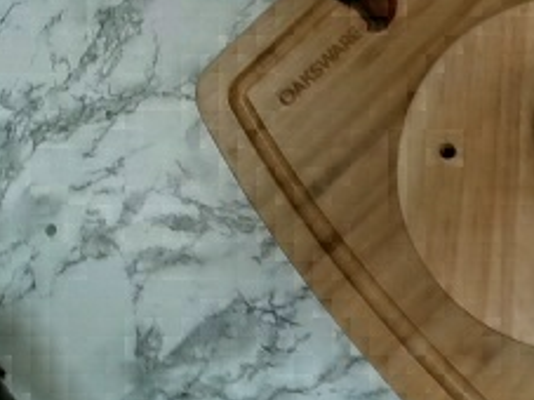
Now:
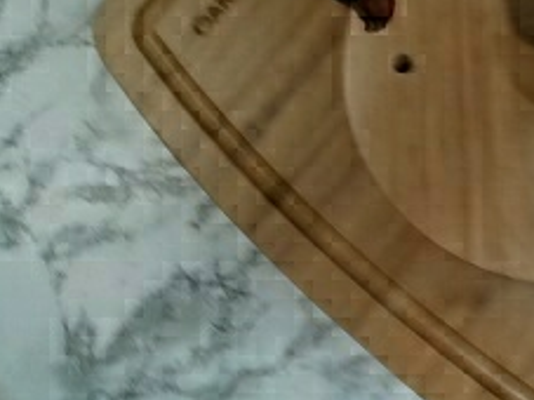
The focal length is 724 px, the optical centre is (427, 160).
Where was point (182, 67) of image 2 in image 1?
[265, 128]
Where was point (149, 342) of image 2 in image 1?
[206, 353]
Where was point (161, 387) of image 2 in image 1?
[211, 392]
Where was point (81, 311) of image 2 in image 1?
[152, 320]
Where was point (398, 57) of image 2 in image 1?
[445, 145]
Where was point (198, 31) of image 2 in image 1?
[282, 101]
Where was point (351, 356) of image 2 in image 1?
[374, 387]
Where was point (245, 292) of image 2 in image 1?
[292, 321]
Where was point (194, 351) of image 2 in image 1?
[242, 366]
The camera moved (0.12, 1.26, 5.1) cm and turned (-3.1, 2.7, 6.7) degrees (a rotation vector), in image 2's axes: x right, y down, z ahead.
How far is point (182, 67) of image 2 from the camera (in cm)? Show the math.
Same point in image 1: (265, 128)
Lens distortion: small
Corrected for the turn = (265, 128) rotated by (3.1, -2.7, -6.7) degrees = (223, 110)
Shift in y = 110 − 67 = 43 px
Pixels from centre = 110 − 160 = -50 px
Depth = (focal length × move down − pixels from centre × move ahead) / shift = (724 × 1.26 − (-50) × 5.1) / 43 = (912.24 − (-255)) / 43 = 1167.24 / 43 = 27.1 cm
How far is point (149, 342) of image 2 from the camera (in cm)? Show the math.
Same point in image 1: (206, 353)
Lens distortion: small
Corrected for the turn = (206, 353) rotated by (3.1, -2.7, -6.7) degrees = (194, 341)
Shift in x = 194 − 149 = 45 px
Pixels from centre = 194 − 427 = -233 px
Depth = (focal length × move right − pixels from centre × move ahead) / shift = (724 × 0.12 − (-233) × 5.1) / 45 = (86.88 − (-1188.3)) / 45 = 1275.18 / 45 = 28.3 cm
